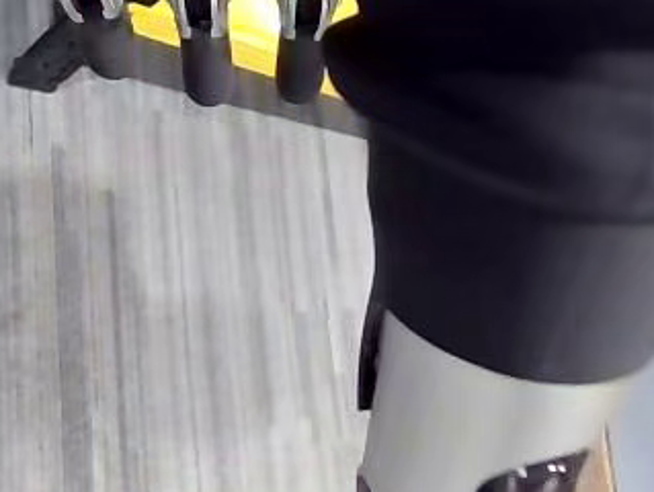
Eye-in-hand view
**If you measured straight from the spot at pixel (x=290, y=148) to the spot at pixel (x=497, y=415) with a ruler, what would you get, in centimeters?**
81.4 cm.

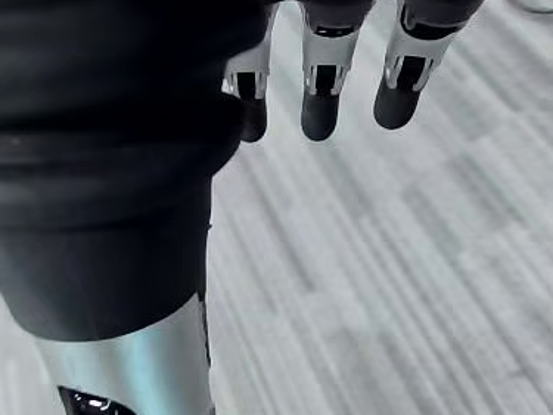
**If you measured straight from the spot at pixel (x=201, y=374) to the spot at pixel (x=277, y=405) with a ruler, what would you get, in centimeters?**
65.0 cm.

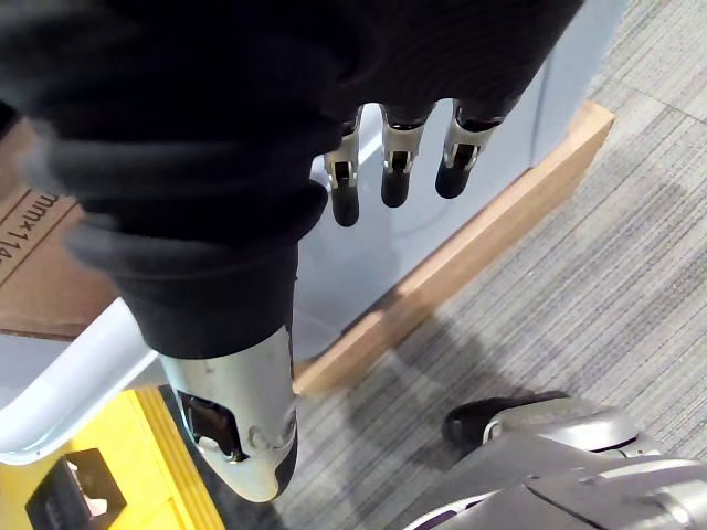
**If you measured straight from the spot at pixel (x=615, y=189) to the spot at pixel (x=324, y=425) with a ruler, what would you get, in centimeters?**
62.6 cm.

